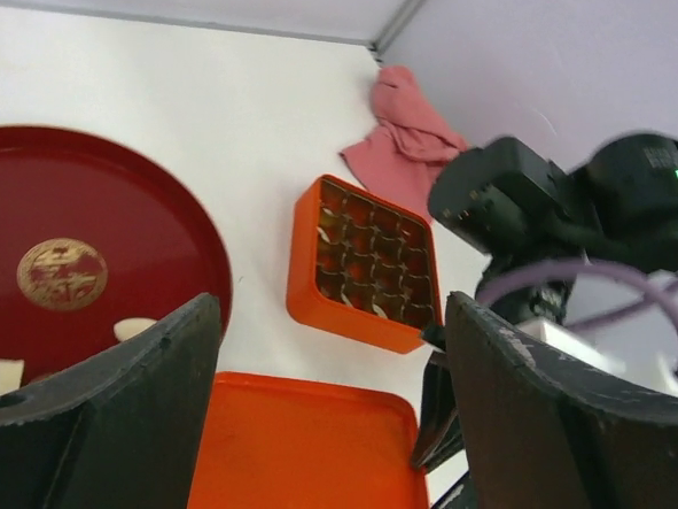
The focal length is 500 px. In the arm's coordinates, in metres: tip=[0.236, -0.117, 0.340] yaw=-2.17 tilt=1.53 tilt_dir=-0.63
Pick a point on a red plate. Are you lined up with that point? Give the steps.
Red plate: pixel (26, 238)
Going straight down, the gripper lands at: (113, 485)
Error right in the picture ≈ -0.121 m
Error up in the picture ≈ 0.188 m
Picture right, in the arm's axes = (cos(yaw), sin(yaw)) = (cos(-2.17), sin(-2.17)) = (-0.564, -0.826)
Picture up, in the arm's axes = (-sin(yaw), cos(yaw)) = (0.826, -0.564)
Move = error right * picture right + error up * picture up = -0.121 * (-0.564, -0.826) + 0.188 * (0.826, -0.564) = (0.224, -0.006) m
Target = tip + move = (0.236, -0.117) + (0.224, -0.006) = (0.460, -0.123) m
Distance to move = sqrt(0.224^2 + (-0.006)^2) = 0.224 m
Lined up (within 0.02 m)? 0.224 >= 0.02, so no
